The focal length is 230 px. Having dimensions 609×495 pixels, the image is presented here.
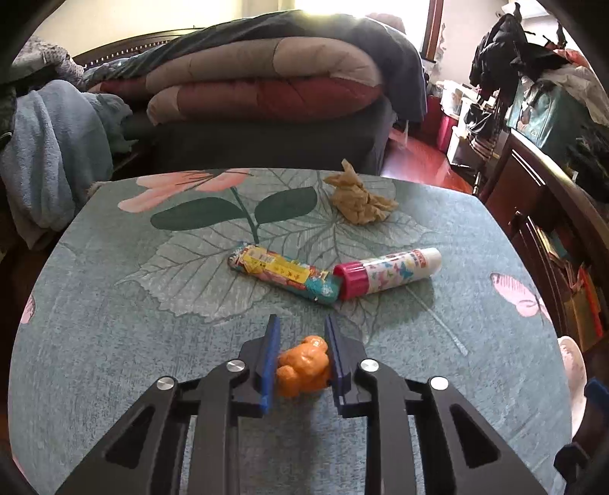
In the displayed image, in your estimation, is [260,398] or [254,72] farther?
[254,72]

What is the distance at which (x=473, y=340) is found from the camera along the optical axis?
0.430 feet

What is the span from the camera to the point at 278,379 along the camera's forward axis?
0.086 m

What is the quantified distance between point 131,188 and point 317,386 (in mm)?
297

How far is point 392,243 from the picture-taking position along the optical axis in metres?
0.189

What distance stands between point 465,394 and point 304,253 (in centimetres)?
15.7

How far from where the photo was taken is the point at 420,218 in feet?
0.712

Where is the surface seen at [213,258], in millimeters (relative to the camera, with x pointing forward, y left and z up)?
(165, 65, 2)

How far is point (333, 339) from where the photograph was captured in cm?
9.7

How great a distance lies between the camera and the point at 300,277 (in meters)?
0.146

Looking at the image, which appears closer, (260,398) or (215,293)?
(260,398)

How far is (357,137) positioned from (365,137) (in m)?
0.014

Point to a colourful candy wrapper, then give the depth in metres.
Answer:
[286, 273], 0.148 metres

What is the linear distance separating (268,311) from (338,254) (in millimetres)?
70

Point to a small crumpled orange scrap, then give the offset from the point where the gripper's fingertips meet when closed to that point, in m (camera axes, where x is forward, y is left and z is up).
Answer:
(302, 365), offset (-0.044, -0.001, -0.007)

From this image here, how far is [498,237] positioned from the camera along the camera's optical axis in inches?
8.56

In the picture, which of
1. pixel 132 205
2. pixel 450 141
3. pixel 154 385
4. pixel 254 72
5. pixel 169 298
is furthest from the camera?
pixel 450 141

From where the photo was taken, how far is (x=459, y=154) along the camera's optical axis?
1.439 meters

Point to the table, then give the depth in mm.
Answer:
(113, 324), 121 mm

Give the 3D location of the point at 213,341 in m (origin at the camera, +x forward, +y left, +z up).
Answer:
(0.125, 0.052, -0.047)

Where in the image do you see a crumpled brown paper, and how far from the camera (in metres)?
(359, 200), 0.189 metres
